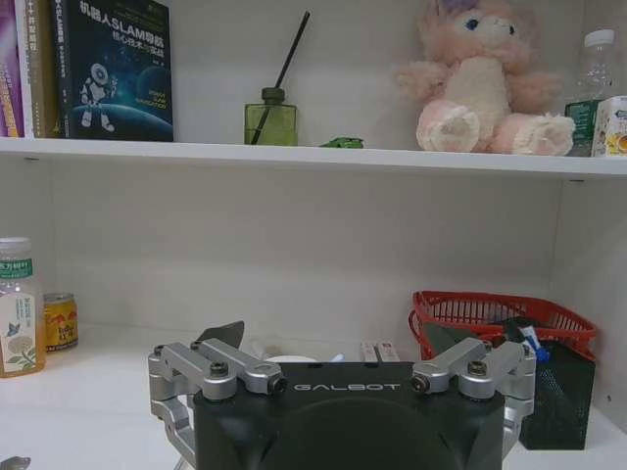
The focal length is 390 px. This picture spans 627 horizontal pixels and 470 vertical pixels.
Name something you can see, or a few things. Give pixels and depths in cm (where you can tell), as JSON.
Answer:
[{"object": "small can", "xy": [62, 321], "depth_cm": 64.4}, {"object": "tiny green toy car", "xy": [343, 144]}]

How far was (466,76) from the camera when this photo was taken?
56.3 cm

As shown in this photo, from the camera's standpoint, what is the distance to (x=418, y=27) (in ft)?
2.032

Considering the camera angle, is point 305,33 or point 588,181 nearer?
point 588,181

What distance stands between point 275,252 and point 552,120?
0.483m

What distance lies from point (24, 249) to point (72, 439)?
30.2cm

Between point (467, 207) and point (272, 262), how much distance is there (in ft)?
1.224

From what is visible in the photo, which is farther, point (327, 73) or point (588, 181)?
point (327, 73)

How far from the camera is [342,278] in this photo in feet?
2.400

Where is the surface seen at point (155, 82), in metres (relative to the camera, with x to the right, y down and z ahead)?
(-0.277, -0.276, 0.668)

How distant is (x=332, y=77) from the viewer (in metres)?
0.687

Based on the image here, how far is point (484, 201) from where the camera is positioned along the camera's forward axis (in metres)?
0.690

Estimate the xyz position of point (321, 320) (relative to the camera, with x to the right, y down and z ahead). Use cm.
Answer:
(1.4, 15.4, 74.7)

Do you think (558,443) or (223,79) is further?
(223,79)

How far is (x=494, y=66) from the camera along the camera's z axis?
0.563 meters

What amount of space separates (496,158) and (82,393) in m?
0.625

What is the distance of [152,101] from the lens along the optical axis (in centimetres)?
66.5

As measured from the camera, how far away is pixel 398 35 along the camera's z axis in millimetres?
666
